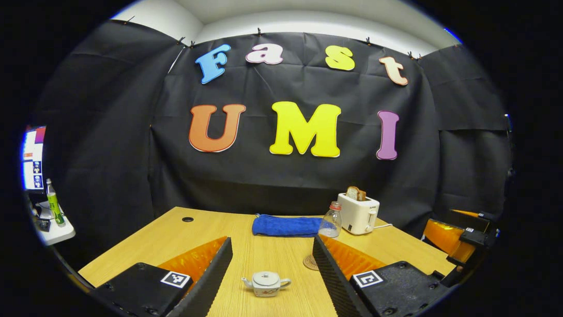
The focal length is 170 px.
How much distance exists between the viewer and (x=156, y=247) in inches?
12.60

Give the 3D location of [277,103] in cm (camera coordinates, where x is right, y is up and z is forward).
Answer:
(-1.8, 31.2, 78.8)

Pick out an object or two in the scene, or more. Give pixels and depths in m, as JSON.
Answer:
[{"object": "bottle", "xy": [331, 225], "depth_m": 0.356}, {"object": "white toaster", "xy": [359, 214], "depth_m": 0.548}, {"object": "table", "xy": [163, 240], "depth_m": 0.372}]

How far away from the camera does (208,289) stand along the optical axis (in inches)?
2.42

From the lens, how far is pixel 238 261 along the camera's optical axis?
362 mm

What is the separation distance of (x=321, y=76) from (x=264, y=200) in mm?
813

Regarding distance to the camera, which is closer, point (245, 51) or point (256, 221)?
point (256, 221)

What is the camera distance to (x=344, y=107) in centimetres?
78.1

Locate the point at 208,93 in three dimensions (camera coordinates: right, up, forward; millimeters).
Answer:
(-407, 431, 813)

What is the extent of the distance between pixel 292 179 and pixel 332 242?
63.5cm

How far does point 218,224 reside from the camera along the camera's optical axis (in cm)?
59.6

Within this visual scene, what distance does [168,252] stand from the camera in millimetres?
319

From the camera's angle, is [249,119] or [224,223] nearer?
[224,223]

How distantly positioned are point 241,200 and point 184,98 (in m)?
0.730

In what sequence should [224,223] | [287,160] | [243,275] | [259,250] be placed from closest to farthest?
[243,275] → [259,250] → [224,223] → [287,160]

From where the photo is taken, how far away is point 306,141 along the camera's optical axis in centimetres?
76.9

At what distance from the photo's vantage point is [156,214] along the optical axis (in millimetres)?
693

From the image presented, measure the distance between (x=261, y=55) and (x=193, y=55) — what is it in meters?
0.497
